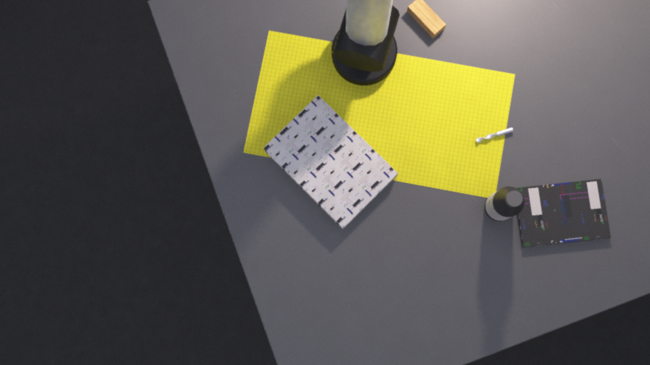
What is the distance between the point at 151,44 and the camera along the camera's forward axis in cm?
248.8

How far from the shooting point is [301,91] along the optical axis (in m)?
1.588

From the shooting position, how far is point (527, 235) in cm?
152.3

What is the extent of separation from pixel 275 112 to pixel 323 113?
4.12 inches

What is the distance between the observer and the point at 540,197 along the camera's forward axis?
5.031ft

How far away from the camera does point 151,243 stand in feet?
7.853

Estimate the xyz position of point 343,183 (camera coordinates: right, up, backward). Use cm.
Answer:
(3.8, -0.1, -152.8)

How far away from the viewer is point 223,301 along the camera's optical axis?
2.363 metres

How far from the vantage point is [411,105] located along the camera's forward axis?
1.579 metres

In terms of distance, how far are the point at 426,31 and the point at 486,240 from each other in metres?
0.457

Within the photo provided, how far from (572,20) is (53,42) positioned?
5.526 ft

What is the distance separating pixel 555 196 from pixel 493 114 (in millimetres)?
210

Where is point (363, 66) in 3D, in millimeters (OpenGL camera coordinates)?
(75, 228, -1488)

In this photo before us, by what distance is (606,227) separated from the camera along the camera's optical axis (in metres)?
1.522

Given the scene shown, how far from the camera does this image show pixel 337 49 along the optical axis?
1.435 m

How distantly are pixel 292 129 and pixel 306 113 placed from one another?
1.74 inches

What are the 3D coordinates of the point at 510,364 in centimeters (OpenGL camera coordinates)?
(57.0, -56.0, -231.7)

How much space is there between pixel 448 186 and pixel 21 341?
5.004ft
